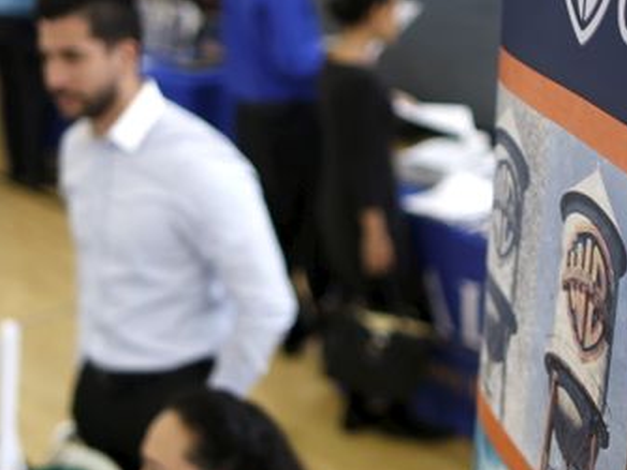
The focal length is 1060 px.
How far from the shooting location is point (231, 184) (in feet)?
7.37

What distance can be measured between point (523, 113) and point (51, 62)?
159cm

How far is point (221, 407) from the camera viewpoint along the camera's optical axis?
5.54 ft

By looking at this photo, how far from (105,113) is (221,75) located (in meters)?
3.46

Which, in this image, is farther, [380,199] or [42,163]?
[42,163]

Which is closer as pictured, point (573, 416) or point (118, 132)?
point (573, 416)

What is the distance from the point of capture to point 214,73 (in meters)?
5.67

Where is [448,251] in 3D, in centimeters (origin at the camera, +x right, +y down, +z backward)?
(45, 6, -365)

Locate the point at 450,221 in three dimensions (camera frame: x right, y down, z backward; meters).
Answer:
(0.45, -0.04, -3.64)

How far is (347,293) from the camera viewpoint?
3.83 m

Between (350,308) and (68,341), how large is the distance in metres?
1.48

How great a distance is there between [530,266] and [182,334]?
5.23 feet

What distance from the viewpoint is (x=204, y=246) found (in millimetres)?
2252

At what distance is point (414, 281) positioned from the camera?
3797 mm

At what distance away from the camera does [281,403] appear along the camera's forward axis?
13.5ft

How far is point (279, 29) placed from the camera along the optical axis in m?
4.27

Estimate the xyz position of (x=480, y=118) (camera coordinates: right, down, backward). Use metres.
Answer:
(0.90, -0.63, -6.02)

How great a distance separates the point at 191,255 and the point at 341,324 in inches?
59.2

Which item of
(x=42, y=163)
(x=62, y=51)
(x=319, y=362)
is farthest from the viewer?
(x=42, y=163)

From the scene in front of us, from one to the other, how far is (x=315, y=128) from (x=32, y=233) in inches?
89.0

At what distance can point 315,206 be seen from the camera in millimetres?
4435

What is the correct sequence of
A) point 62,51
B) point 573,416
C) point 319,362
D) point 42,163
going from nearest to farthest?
point 573,416
point 62,51
point 319,362
point 42,163

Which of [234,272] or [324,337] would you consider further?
[324,337]
